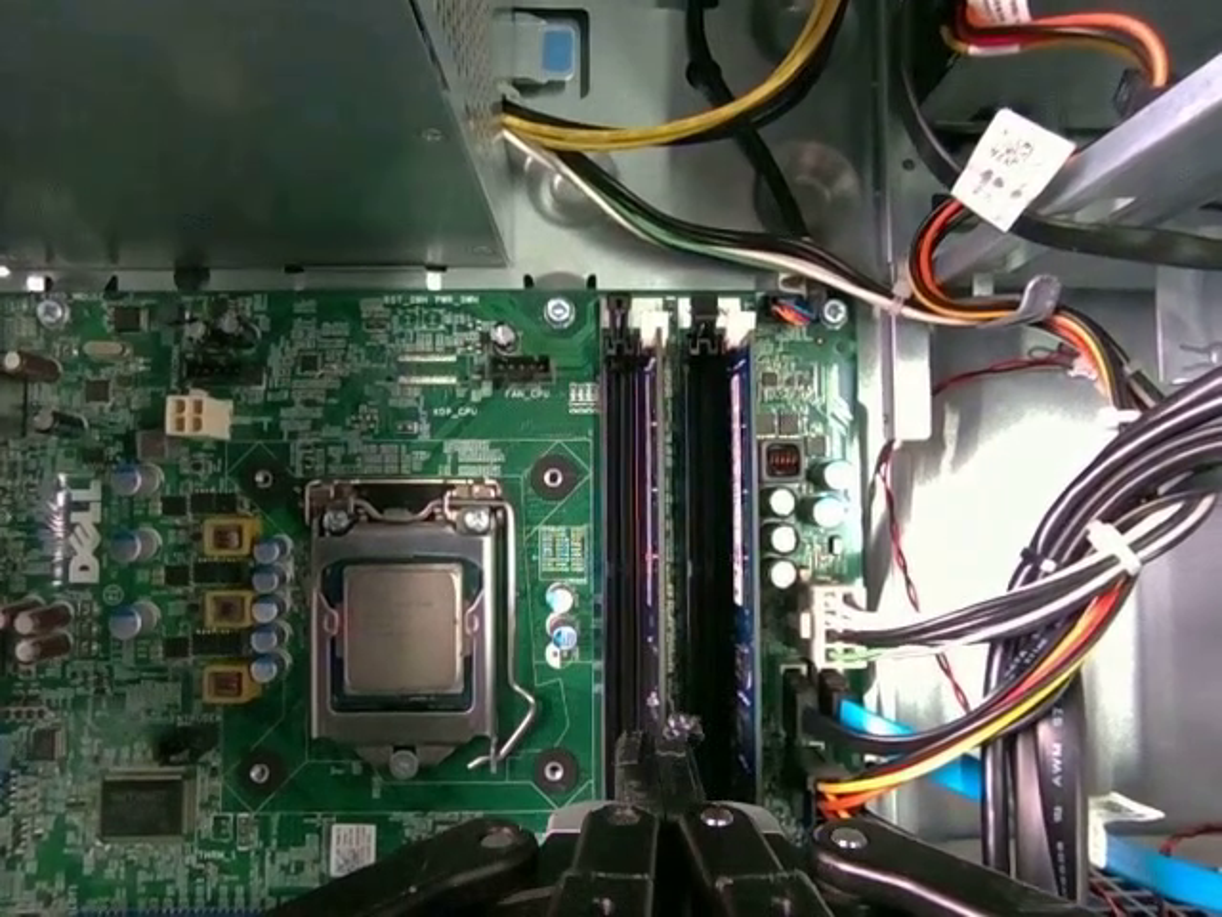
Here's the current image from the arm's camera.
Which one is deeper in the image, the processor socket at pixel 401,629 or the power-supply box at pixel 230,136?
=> the processor socket
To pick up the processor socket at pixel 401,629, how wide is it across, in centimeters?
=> 3.0cm
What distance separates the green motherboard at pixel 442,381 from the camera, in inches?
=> 7.8in
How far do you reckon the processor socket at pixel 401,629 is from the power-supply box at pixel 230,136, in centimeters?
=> 11.5cm
